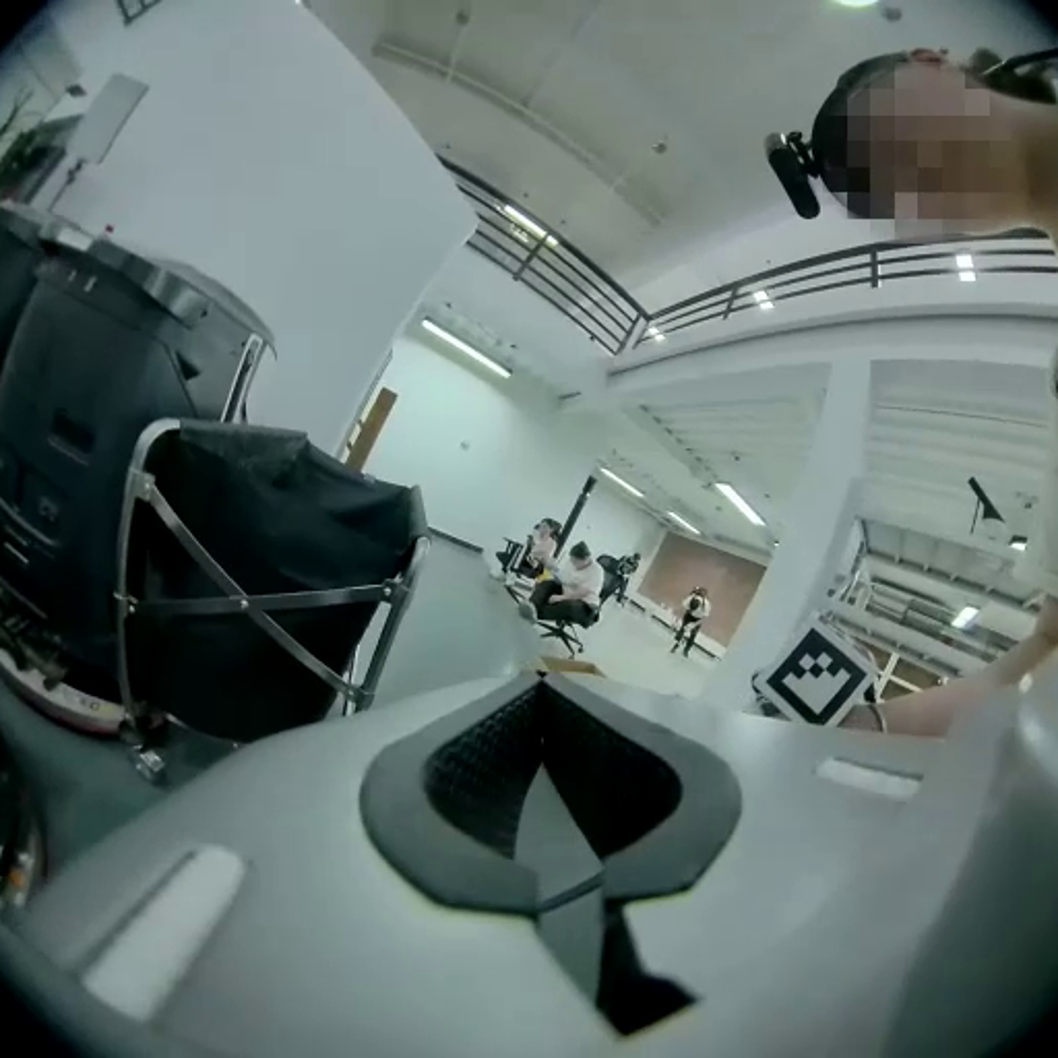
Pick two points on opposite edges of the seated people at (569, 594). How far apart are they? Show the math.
True span ~ 60.9 cm
Edges: (550, 576), (594, 617)
Span in pixels = sqrt((594 - 550)**2 + (617 - 576)**2) = 60 px
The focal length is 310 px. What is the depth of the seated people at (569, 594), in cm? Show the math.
Distance from the camera = focal length * true span / span in pixels = 310 * 60.9 / 60 = 314.6 cm
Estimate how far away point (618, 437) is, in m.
4.539
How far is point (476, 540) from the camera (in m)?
4.223
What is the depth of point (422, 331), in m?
3.317
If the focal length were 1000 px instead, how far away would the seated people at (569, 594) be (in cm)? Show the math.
Distance from the camera = focal length * true span / span in pixels = 1000 * 60.9 / 60 = 1015.0 cm
